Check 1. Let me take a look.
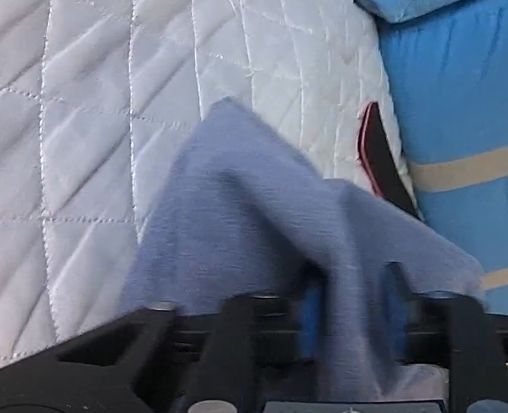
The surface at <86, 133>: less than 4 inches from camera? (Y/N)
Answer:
N.
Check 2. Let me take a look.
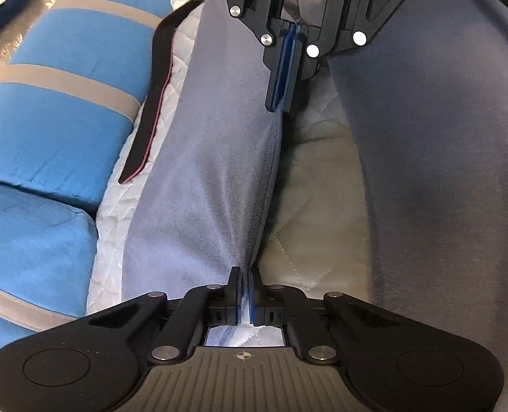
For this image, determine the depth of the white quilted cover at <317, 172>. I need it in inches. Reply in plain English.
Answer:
I'd estimate 6.5 inches.
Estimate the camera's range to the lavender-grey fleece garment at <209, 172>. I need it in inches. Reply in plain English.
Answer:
8.5 inches, roughly.
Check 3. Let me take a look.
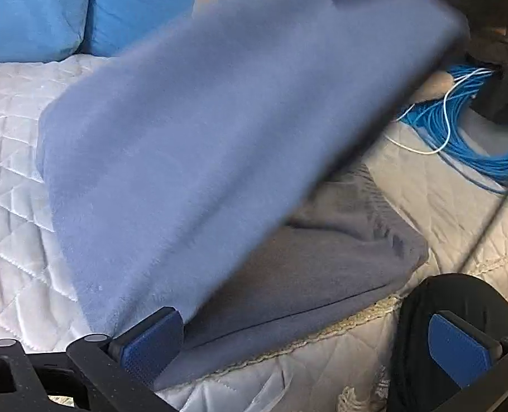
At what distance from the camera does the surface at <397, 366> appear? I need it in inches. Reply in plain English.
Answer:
It's 13.1 inches away.
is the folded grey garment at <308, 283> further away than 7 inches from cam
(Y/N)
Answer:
Y.
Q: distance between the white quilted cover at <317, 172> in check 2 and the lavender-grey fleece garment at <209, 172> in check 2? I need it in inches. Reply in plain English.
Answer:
About 3.7 inches, straight-line.
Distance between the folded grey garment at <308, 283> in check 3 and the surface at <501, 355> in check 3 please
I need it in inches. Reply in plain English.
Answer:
Estimated: 9.0 inches.
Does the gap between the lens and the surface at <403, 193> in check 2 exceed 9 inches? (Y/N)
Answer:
N.
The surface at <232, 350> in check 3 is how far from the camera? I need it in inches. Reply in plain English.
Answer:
It's about 10.4 inches away.
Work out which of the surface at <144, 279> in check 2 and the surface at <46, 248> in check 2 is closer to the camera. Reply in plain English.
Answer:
I'd say the surface at <144, 279> in check 2.
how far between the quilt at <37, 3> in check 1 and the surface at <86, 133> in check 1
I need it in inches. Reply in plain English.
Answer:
Somewhere around 2.1 inches.
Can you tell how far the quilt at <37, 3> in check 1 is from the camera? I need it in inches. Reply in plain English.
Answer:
About 5.9 inches from the camera.
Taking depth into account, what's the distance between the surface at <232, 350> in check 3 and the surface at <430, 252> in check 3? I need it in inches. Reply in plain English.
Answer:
approx 10.7 inches
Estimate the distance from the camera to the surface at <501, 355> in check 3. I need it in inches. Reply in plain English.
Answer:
The depth is 3.5 inches.
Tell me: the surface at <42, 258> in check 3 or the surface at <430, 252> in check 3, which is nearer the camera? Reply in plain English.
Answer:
Going with the surface at <42, 258> in check 3.
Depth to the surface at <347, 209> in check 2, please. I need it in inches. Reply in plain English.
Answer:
Maybe 5.6 inches.
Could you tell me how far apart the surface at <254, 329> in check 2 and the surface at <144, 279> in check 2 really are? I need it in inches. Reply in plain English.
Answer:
About 5.0 inches, straight-line.
